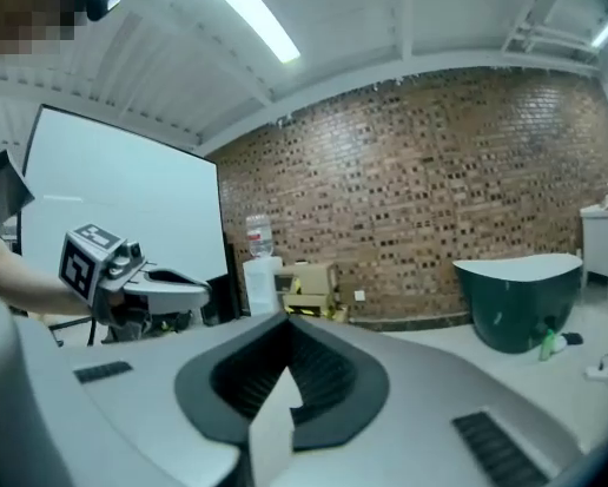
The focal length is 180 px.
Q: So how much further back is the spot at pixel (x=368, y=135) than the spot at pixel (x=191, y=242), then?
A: 49 cm
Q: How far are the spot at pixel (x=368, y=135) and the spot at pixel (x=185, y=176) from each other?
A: 158 cm
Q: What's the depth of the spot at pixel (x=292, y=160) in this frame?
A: 177 cm
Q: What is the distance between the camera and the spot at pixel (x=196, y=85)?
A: 136 cm
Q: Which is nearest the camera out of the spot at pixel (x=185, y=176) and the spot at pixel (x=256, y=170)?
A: the spot at pixel (x=185, y=176)
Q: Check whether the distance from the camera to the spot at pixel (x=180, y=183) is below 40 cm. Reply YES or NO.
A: NO
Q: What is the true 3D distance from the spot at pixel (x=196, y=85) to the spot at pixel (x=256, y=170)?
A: 129 cm
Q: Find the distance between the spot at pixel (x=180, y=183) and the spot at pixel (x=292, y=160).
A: 120 cm
